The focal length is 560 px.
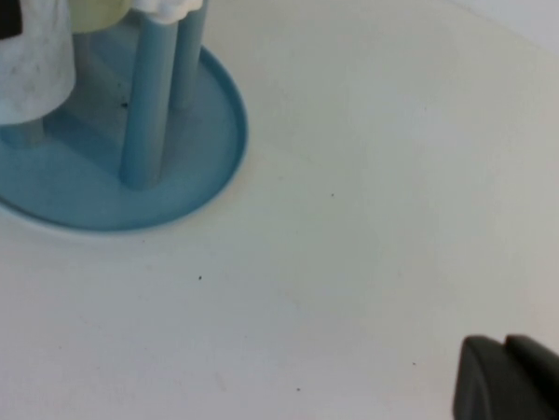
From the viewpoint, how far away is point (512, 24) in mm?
571

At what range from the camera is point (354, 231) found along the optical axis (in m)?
0.386

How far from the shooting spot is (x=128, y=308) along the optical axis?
30.8cm

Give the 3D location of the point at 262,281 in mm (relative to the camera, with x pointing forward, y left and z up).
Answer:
(342, 10, -43)

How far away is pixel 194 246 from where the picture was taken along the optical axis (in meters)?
0.340

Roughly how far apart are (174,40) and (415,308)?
22.1cm

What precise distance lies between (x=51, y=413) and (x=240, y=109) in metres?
0.231

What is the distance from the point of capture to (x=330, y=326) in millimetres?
341

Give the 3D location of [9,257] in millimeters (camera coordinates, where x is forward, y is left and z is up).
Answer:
(302, 144, -25)

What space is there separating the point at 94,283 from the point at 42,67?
0.115 meters

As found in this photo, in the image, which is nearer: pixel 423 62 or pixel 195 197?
pixel 195 197

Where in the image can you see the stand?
(195, 176)

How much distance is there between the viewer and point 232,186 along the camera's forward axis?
373 mm

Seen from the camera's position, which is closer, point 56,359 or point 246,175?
point 56,359

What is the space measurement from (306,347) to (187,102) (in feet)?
0.607

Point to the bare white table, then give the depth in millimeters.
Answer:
(352, 224), 388 millimeters

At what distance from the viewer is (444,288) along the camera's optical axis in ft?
1.257

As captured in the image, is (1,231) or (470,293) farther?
(470,293)

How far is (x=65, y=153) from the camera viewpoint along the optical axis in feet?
1.129
